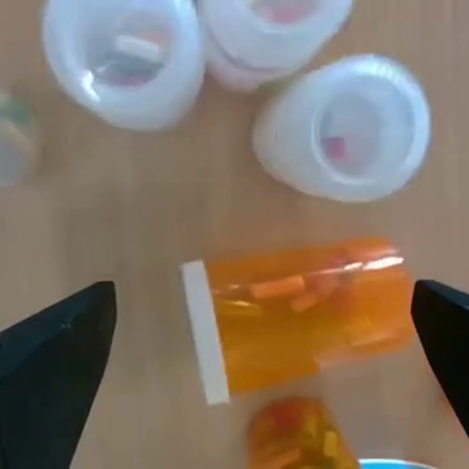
Which should a helper touch first if told to work through the objects from left to right in this photo, the orange bottle near [296, 442] or the white bottle near [123, 44]?
the white bottle
If a gripper meant to grasp the rightmost of the orange bottle near [296, 442] or the white bottle near [123, 44] in the image slipped onto the other one, which did it end up grasping?
the white bottle
A caption banner slides in from one edge of the photo. From which edge, top or bottom, must it come to cover the white bottle near [123, 44] before the orange bottle near [296, 442]?
top
